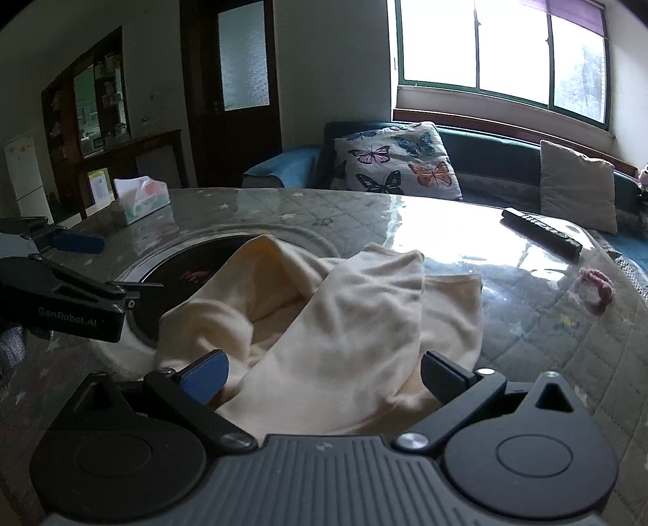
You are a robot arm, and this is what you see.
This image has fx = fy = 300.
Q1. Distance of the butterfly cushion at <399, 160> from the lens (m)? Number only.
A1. 1.438

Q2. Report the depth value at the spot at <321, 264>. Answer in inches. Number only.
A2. 11.3

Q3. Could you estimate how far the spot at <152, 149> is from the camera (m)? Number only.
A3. 2.069

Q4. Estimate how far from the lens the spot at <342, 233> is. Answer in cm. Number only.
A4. 43.1

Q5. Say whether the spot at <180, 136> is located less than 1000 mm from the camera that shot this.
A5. nope

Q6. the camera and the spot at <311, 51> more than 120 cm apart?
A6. yep

